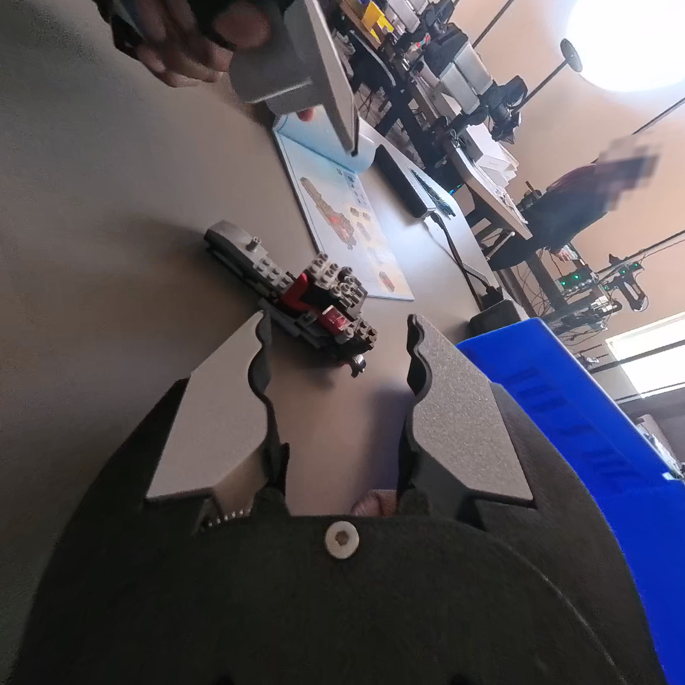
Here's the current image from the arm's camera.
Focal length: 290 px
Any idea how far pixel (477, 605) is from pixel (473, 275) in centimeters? Around 52.2 cm
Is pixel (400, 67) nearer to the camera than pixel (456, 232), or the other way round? Pixel (456, 232)
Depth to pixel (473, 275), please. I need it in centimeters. Around 49.7 cm
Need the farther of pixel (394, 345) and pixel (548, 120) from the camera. Pixel (548, 120)
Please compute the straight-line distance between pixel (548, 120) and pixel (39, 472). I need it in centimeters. Around 514.9 cm
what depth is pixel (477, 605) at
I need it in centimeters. Around 4.4 cm
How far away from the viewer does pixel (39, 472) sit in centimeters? Around 9.5 cm
